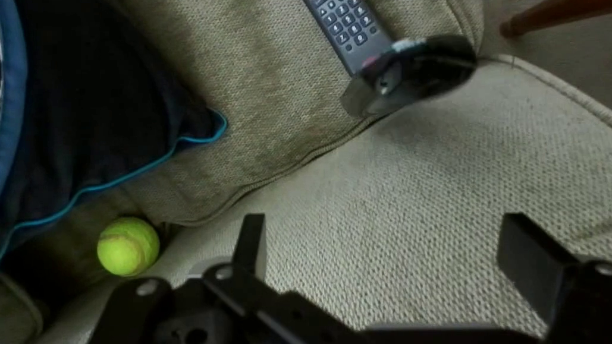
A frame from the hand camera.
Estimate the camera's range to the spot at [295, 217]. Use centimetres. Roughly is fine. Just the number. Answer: 33
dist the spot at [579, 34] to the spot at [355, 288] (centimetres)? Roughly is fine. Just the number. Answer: 79
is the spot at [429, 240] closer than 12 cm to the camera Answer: No.
